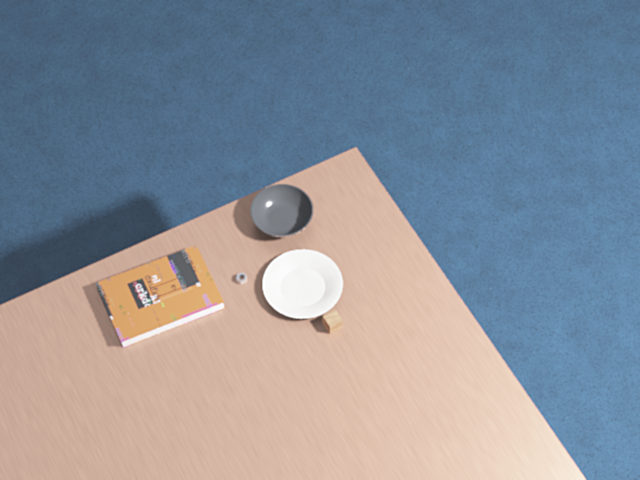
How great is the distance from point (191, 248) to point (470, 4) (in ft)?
5.029

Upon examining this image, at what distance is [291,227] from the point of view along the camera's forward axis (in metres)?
2.918

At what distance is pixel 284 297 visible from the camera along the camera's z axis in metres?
2.830

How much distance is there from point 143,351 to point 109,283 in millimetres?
158

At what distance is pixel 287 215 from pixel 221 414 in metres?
0.458

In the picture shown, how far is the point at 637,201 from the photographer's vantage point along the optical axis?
3.705m

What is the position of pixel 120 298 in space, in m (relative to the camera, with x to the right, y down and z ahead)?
(-0.387, 0.114, 2.807)

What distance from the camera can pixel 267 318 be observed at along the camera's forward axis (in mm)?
2810

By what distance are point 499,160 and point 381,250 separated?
97.3cm

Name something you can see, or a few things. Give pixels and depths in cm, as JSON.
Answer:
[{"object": "bowl", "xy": [282, 210], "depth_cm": 294.0}, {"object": "plate", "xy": [302, 283], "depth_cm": 284.8}]

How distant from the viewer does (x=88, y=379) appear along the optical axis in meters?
2.738

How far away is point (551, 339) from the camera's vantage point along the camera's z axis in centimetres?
348.9

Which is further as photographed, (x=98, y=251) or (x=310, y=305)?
(x=98, y=251)

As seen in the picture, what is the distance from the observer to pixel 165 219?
3674 mm

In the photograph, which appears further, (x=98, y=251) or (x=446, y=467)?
(x=98, y=251)

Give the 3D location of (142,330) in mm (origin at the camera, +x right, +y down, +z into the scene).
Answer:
(-340, 173, 2769)

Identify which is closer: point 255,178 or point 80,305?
point 80,305

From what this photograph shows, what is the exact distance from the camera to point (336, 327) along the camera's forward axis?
9.135 ft
